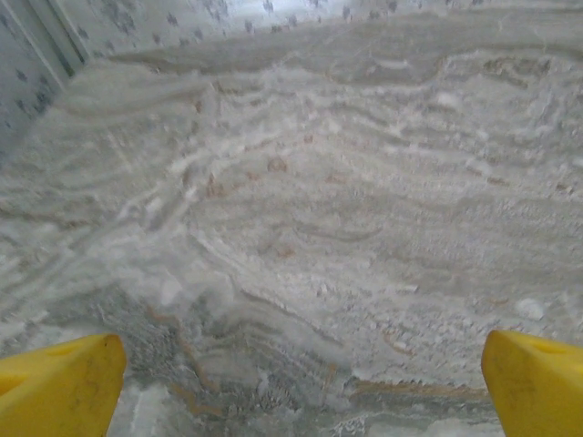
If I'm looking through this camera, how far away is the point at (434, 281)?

175 mm

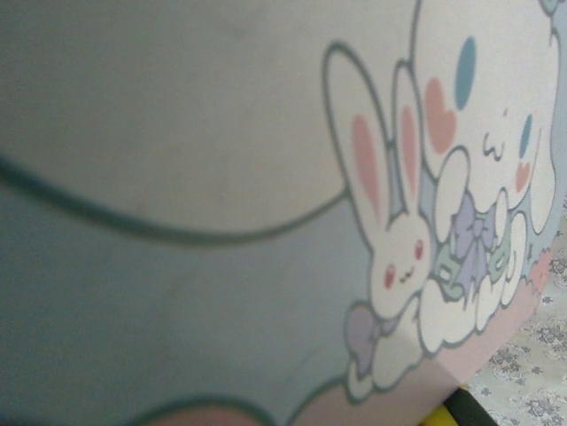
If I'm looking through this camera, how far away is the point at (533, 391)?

512 mm

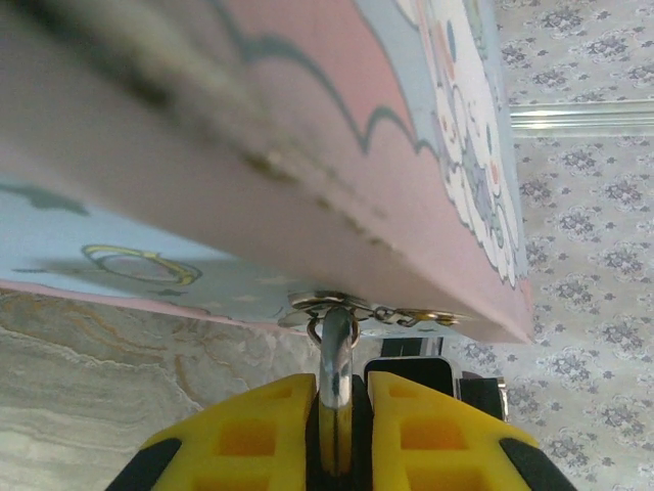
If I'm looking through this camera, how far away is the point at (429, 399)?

76 mm

